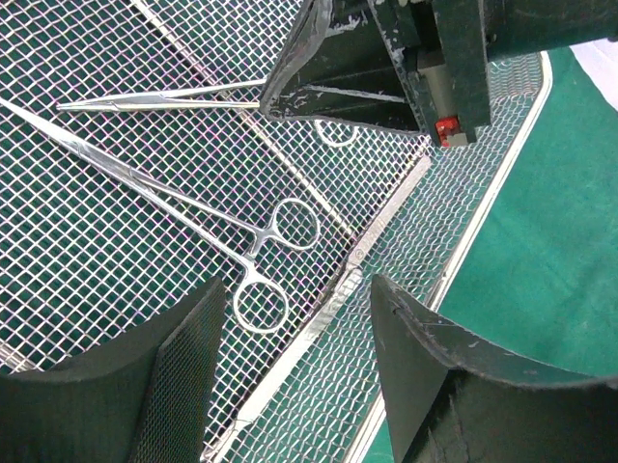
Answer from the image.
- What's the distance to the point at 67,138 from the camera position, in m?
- About 0.180 m.
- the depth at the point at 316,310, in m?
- About 0.234 m.
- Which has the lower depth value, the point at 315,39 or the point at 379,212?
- The point at 315,39.
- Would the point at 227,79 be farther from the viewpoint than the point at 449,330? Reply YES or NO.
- YES.
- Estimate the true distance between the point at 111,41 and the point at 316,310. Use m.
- About 0.172 m.
